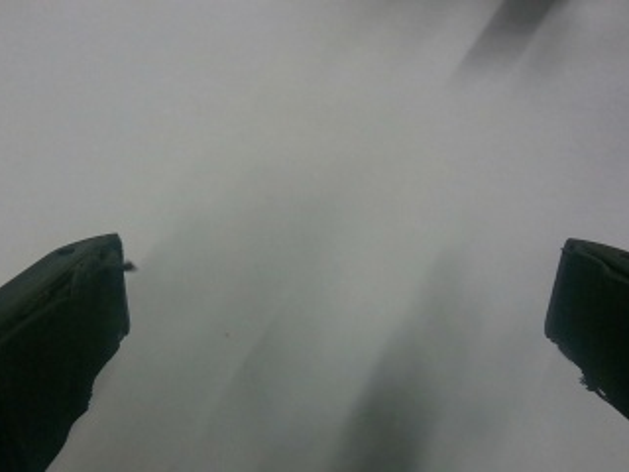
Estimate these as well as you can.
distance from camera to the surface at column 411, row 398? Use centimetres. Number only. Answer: 13.0
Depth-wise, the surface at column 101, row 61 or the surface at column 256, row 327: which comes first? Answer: surface at column 256, row 327
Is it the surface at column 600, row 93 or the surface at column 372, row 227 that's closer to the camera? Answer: surface at column 372, row 227
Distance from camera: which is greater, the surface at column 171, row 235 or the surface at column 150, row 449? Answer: surface at column 171, row 235
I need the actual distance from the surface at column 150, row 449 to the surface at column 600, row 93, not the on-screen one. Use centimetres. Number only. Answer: 22.1
